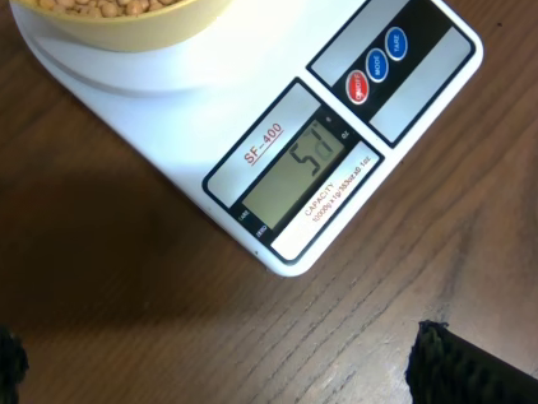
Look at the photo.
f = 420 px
Measured sideways from the fingers, the position of the display is 0.041 metres to the right.
From the viewpoint of this photo, the bowl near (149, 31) is 0.149 metres away.
Moving straight along its axis, the tool tip reaches the level of the display after 0.107 metres.
Moving straight along its axis, the tool tip reaches the level of the scale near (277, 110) after 0.116 metres.
To aim the arm at the bowl, jog it 0.025 metres to the left and 0.063 metres up.
Aiming the tool tip at the scale without moving forward requires 0.026 metres to the right and 0.028 metres up.
